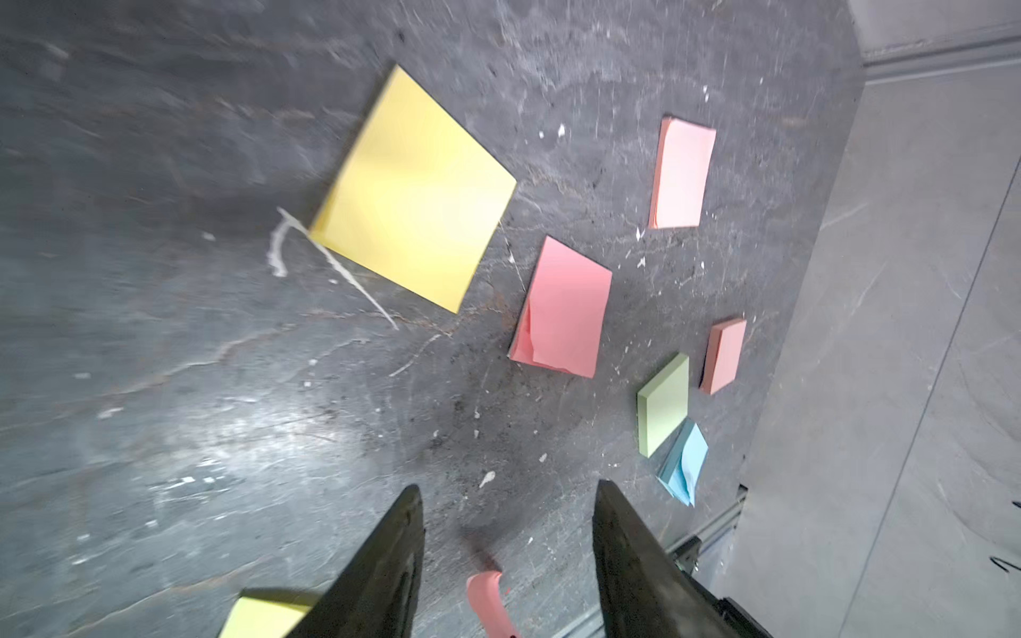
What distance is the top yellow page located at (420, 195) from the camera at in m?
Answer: approximately 0.165 m
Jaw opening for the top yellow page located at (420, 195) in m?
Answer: approximately 0.076 m
